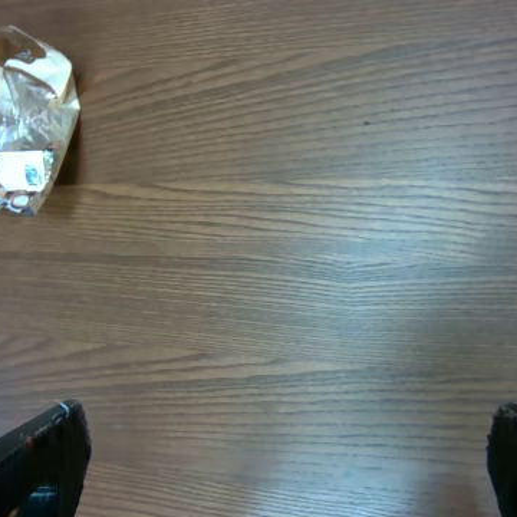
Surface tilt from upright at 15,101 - 64°
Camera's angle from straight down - 19°
